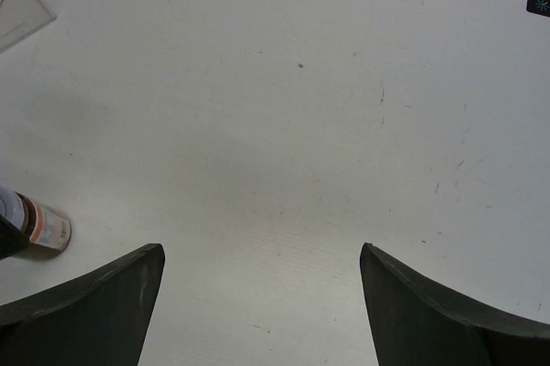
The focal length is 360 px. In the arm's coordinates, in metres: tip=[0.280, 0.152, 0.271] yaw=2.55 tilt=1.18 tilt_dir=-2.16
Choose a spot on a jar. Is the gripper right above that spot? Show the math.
Jar: at (37, 226)
Spot straight below the gripper: (270, 294)
Offset right in the picture ≈ -0.223 m
Offset up in the picture ≈ 0.056 m
Picture right, in the arm's axes = (cos(yaw), sin(yaw)) = (cos(2.55), sin(2.55)) = (-0.830, 0.558)
Picture up, in the arm's axes = (-sin(yaw), cos(yaw)) = (-0.558, -0.830)
Move = offset right × picture right + offset up × picture up = -0.223 × (-0.830, 0.558) + 0.056 × (-0.558, -0.830) = (0.154, -0.171) m
Target = tip + move = (0.280, 0.152) + (0.154, -0.171) = (0.434, -0.019) m
Distance to move = √(0.154² + (-0.171)²) = 0.230 m
Lined up (within 0.02 m)? 0.230 ≥ 0.02, so no
